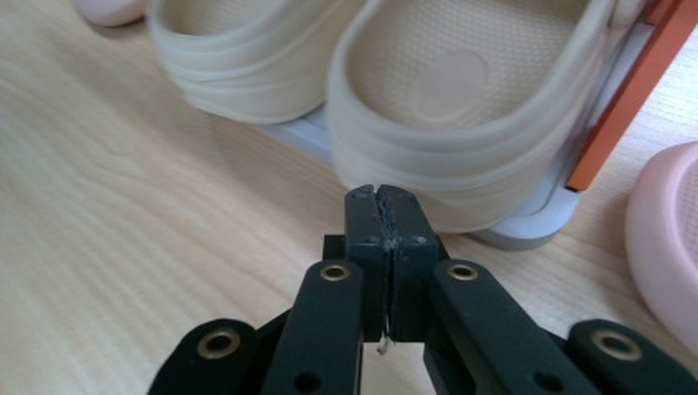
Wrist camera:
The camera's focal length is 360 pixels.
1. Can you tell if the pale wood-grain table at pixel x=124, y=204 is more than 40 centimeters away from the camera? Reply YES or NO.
NO
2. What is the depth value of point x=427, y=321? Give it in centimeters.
7.6
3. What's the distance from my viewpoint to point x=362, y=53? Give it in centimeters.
13.0
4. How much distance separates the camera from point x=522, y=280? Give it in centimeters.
13.9
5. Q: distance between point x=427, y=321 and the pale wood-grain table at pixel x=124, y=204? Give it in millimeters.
174
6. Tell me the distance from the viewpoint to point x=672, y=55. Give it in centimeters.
11.2
